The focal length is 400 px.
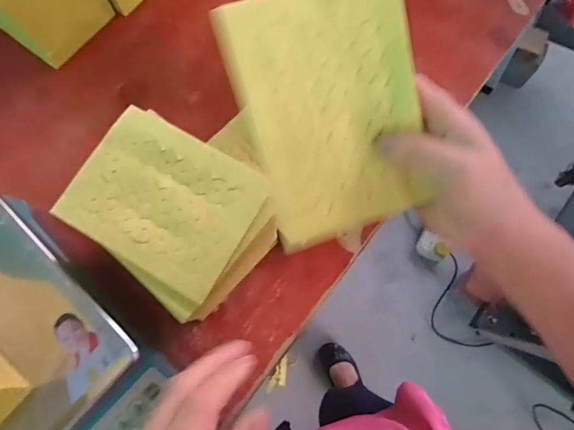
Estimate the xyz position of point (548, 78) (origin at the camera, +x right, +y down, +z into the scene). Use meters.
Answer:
(0.864, -0.449, 1.330)

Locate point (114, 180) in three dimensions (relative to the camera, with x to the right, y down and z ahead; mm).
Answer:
(-157, -31, 360)

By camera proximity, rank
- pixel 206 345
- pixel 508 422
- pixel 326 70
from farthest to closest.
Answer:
pixel 508 422 > pixel 206 345 > pixel 326 70

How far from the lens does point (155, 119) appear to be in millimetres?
370

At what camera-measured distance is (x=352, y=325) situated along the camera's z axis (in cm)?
132.0

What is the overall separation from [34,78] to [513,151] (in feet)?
4.63

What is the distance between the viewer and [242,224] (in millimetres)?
348

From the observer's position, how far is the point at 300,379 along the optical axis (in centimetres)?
123.2

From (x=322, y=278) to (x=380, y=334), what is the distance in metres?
0.95

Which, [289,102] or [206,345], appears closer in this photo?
[289,102]

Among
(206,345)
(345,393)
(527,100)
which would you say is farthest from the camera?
(527,100)

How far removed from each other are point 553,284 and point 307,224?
0.583 feet

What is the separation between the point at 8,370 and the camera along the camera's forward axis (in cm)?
32.7

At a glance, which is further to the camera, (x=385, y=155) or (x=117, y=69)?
(x=117, y=69)

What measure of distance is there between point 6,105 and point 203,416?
1.681ft

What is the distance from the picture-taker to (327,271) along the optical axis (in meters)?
0.45

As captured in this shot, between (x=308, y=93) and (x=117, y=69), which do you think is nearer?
(x=308, y=93)

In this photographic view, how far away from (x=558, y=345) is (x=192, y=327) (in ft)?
1.13

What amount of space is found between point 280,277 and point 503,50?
1.347ft

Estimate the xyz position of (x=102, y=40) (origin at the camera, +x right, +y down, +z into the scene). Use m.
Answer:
(-0.261, -0.246, 0.562)

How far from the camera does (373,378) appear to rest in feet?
4.20

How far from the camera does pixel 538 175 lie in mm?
1351

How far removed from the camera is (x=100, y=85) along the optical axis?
0.54m
